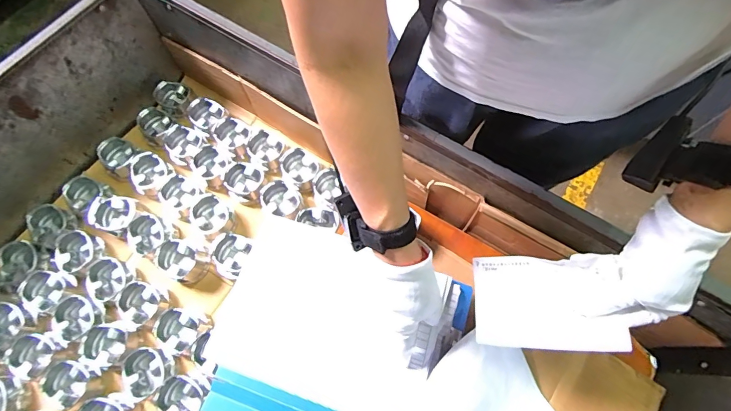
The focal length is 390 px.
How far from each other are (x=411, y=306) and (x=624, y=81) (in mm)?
297

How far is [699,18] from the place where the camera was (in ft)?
0.95

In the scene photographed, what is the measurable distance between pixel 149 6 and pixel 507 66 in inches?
26.32

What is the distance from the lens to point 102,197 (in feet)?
2.25

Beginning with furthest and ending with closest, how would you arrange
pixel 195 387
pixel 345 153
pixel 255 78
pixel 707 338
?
pixel 255 78, pixel 195 387, pixel 707 338, pixel 345 153

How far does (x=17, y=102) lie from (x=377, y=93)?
62.3 centimetres

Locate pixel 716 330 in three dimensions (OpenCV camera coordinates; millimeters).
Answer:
(439, 157, 482)

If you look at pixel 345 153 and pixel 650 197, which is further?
pixel 650 197

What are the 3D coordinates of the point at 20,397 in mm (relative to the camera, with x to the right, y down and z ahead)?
(-532, 297, 594)

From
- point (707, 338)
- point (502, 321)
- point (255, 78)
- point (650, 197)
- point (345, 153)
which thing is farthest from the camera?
point (650, 197)

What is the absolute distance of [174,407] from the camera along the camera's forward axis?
0.57 meters

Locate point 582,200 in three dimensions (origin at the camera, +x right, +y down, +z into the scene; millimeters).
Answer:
(670, -15, 1187)

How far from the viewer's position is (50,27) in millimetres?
606

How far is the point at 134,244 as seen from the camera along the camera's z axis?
0.67 metres

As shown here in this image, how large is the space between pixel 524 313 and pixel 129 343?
59.9cm

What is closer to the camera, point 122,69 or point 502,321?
point 502,321

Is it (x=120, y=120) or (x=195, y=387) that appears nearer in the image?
(x=195, y=387)

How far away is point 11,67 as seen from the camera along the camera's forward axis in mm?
579

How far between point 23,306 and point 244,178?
0.41 m

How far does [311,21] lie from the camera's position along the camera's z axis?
27.4cm

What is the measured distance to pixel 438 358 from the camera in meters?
0.53

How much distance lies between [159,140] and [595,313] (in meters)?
0.78

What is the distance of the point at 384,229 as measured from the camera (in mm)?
395
